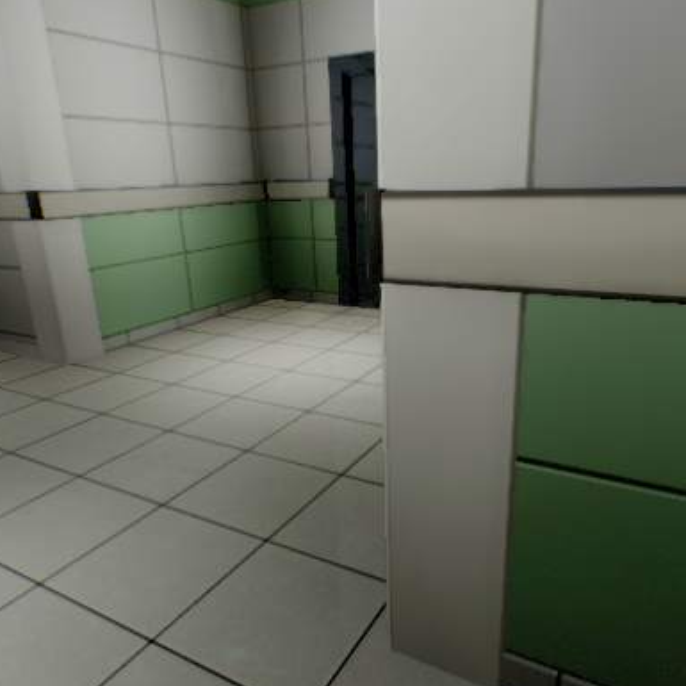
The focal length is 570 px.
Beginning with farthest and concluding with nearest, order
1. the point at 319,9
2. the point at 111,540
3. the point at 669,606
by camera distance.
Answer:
the point at 319,9 → the point at 111,540 → the point at 669,606

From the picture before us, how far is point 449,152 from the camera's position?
3.45ft

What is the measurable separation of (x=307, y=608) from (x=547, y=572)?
0.74m

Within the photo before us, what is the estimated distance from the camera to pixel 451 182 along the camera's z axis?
1.07 metres

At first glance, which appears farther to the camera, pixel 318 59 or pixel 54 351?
pixel 318 59

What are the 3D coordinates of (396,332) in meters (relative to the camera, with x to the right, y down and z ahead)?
(0.12, -0.02, 1.21)

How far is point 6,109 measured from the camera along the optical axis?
358 cm

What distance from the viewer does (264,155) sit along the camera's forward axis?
550cm

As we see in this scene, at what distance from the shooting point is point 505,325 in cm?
108

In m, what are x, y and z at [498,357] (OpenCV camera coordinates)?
(0.30, 0.03, 1.10)

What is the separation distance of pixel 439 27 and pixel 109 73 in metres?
3.78

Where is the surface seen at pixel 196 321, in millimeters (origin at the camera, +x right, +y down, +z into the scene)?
(-1258, -177, 4993)

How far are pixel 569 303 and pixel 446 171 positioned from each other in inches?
13.1

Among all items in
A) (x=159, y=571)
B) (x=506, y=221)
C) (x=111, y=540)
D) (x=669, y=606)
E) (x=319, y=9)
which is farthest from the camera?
(x=319, y=9)

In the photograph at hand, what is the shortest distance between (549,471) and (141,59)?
4337 millimetres

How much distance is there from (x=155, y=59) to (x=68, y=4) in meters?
0.71

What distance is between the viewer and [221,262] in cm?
522

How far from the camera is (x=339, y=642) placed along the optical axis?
4.89 ft

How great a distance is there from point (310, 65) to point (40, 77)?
2.23m

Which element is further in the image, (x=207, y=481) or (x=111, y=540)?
(x=207, y=481)

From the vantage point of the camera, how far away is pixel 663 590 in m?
1.08

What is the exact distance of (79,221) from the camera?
156 inches
